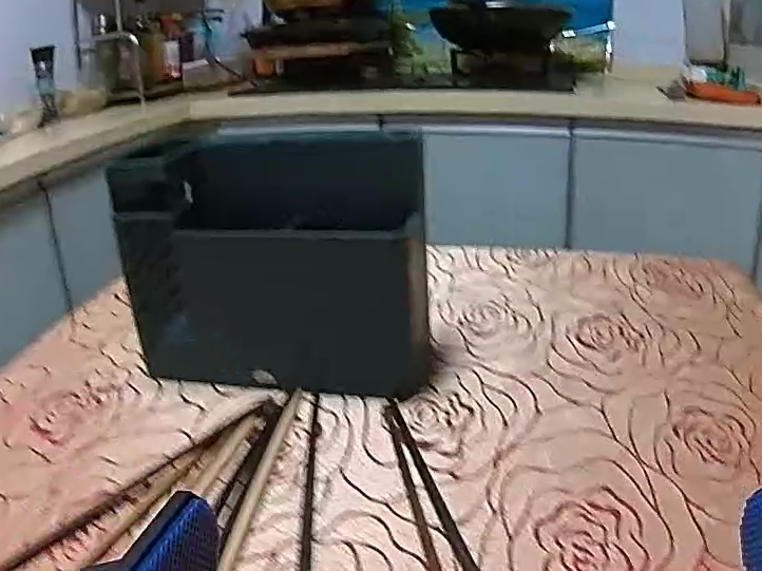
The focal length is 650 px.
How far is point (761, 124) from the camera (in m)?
1.089
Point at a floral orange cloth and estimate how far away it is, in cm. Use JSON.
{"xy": [599, 417], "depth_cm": 40.0}
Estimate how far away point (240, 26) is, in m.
1.626
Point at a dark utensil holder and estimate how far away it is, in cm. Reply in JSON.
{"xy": [271, 260], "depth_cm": 38.3}
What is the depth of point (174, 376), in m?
0.436
